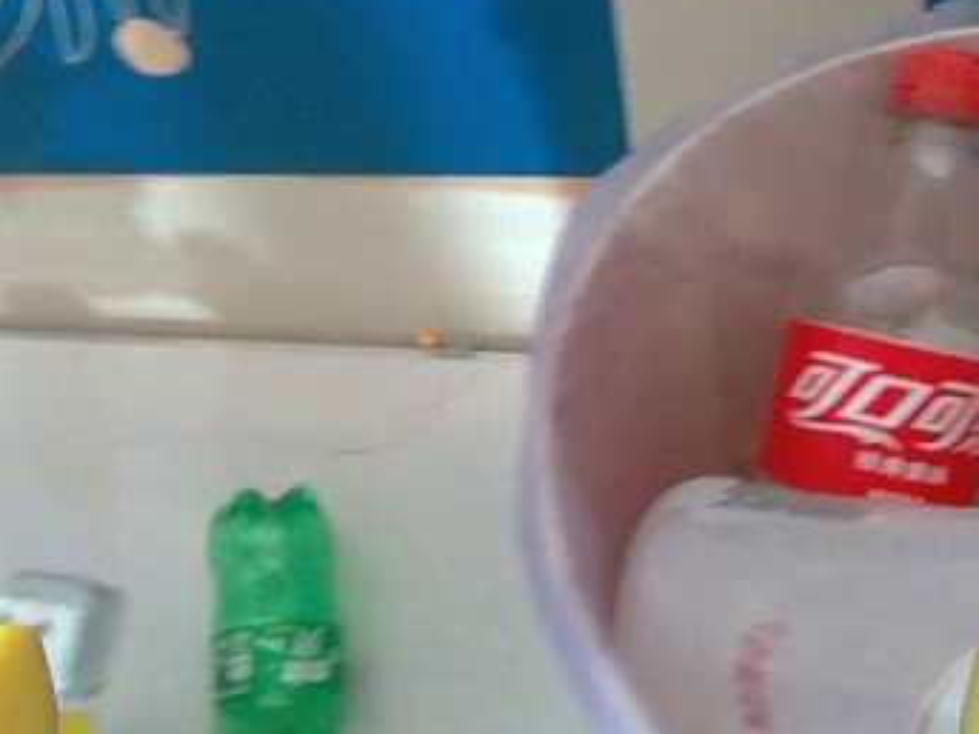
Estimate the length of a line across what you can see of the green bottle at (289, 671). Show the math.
Actual size ~ 5.6 cm
Edges: (216, 675), (341, 669)
Apparent size = sqrt((341 - 216)**2 + (675 - 669)**2) = 125 px
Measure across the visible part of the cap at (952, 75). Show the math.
Actual size ~ 1.9 cm
Edges: (943, 117), (958, 50)
Apparent size = sqrt((958 - 943)**2 + (117 - 50)**2) = 69 px
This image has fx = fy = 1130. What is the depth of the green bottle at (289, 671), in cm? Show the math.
Depth = focal length * actual size / apparent size = 1130 * 5.6 / 125 = 50.6 cm
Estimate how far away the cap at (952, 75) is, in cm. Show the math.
Depth = focal length * actual size / apparent size = 1130 * 1.9 / 69 = 31.1 cm
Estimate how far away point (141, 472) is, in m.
0.649
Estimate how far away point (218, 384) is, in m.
0.681
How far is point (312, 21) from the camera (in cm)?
50.8
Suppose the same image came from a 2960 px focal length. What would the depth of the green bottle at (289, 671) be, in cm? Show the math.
Depth = focal length * actual size / apparent size = 2960 * 5.6 / 125 = 132.6 cm
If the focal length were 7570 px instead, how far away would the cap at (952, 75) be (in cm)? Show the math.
Depth = focal length * actual size / apparent size = 7570 * 1.9 / 69 = 208.4 cm
